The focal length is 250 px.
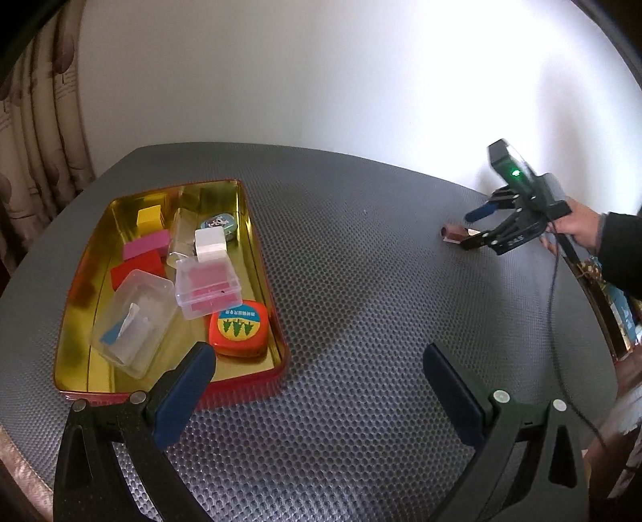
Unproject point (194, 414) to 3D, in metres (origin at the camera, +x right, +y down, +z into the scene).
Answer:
(-0.101, 0.115, 0.154)

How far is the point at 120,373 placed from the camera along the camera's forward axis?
0.15 meters

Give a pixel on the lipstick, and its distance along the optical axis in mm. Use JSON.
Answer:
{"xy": [456, 234], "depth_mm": 362}

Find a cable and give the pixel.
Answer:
(550, 306)

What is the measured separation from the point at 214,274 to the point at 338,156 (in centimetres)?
46.1

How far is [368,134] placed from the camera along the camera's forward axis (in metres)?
0.51

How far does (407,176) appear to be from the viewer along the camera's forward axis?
1.771 feet

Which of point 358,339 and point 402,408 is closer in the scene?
point 402,408

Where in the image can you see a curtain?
(40, 133)

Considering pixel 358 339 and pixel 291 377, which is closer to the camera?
pixel 291 377

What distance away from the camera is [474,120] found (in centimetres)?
37.5

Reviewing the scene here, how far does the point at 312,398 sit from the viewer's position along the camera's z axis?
0.606ft

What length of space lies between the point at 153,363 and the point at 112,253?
159 mm

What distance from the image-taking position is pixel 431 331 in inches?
9.86

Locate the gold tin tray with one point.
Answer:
[261,282]

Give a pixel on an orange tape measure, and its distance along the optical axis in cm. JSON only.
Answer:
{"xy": [239, 327], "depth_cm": 18.8}

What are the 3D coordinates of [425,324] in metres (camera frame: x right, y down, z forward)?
(0.119, 0.060, 0.256)

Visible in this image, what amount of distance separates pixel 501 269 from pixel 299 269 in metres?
0.36

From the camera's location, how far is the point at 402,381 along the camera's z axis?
206mm

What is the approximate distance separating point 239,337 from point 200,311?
3.8 centimetres

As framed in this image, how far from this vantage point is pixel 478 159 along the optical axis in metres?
0.48

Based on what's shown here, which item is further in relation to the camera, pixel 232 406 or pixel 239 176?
pixel 239 176
